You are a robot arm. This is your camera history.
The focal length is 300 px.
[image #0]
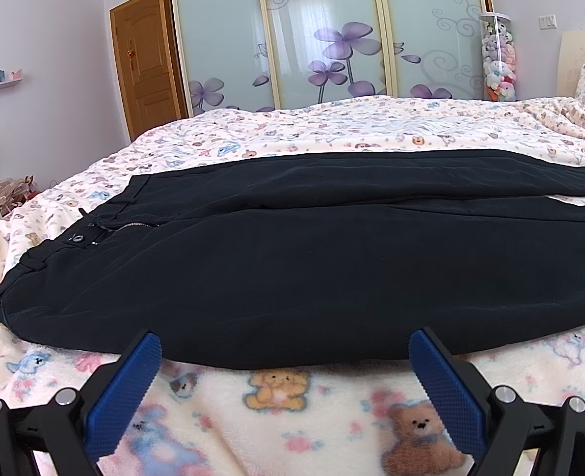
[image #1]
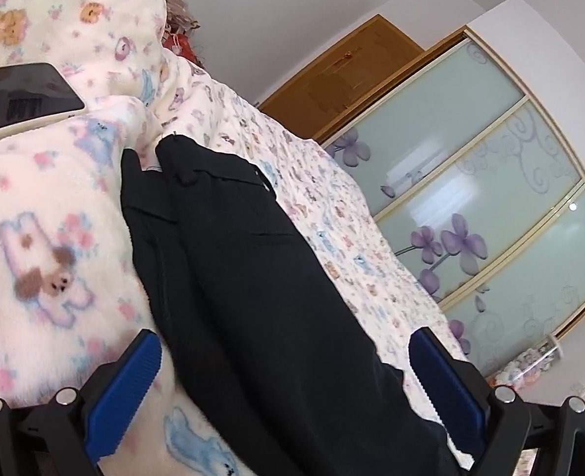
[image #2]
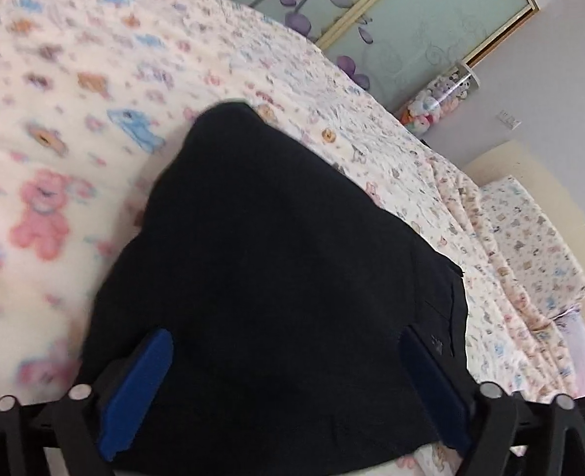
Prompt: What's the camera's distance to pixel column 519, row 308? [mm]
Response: 747

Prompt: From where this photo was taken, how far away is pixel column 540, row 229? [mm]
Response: 898

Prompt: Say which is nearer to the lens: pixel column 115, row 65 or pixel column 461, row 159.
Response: pixel column 115, row 65

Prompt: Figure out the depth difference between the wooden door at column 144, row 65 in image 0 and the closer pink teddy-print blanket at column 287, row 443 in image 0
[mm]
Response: 2470

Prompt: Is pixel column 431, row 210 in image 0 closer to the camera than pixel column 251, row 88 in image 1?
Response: Yes

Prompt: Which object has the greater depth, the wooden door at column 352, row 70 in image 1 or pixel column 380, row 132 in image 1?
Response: wooden door at column 352, row 70 in image 1

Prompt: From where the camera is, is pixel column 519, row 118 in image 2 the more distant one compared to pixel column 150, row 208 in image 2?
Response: Yes

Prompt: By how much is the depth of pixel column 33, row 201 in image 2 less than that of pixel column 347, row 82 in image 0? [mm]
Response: 1911

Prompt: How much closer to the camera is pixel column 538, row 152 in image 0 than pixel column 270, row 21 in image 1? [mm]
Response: 1740

